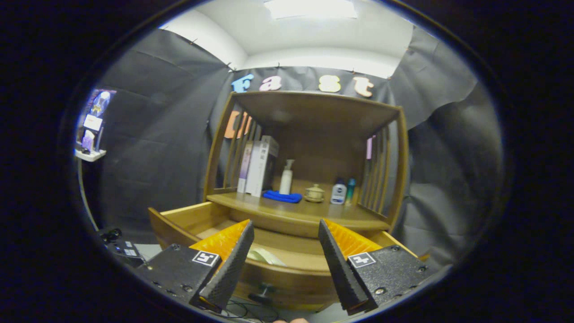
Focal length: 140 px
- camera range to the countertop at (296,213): 38.3cm
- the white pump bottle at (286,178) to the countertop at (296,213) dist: 27.4cm
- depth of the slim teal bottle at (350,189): 60.6cm
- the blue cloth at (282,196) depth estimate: 52.7cm
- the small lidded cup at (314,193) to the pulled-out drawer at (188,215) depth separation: 30.3cm
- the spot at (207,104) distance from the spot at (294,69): 97.1cm
